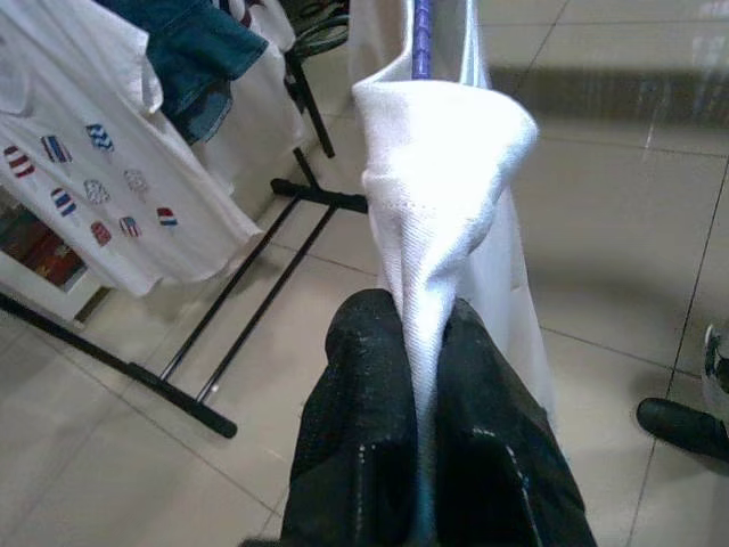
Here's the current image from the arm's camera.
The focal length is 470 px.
Give me the depth of the point at (x=43, y=168).
=> 78.0 centimetres.
camera-to-point at (x=292, y=129) minus camera-to-point at (x=237, y=63)?
=> 27.1 centimetres.
Figure out whether the point at (x=186, y=409) or the point at (x=396, y=357) is nearer the camera.
=> The point at (x=396, y=357).
Are the camera and the point at (x=663, y=515) less than 50 centimetres apart?
=> No.
Between the point at (x=292, y=129) and the point at (x=237, y=63), how far is it?
=> 27.7 centimetres.
What distance is the point at (x=630, y=498) from the camera at?
=> 75.7 centimetres.
